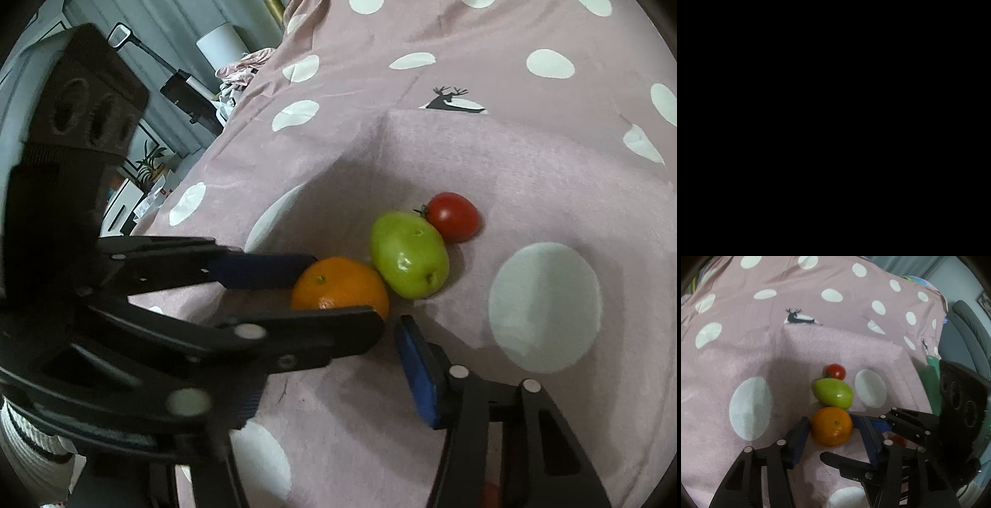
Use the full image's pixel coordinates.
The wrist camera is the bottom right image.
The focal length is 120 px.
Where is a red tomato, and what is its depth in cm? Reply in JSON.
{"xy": [834, 372], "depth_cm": 15.6}
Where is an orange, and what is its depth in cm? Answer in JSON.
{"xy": [831, 427], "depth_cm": 10.5}
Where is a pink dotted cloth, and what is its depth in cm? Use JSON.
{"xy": [816, 343], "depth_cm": 17.1}
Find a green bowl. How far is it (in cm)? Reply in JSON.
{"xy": [932, 366], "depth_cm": 20.5}
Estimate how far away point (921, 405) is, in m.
0.199
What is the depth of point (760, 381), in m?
0.109
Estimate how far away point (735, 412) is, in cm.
10.0
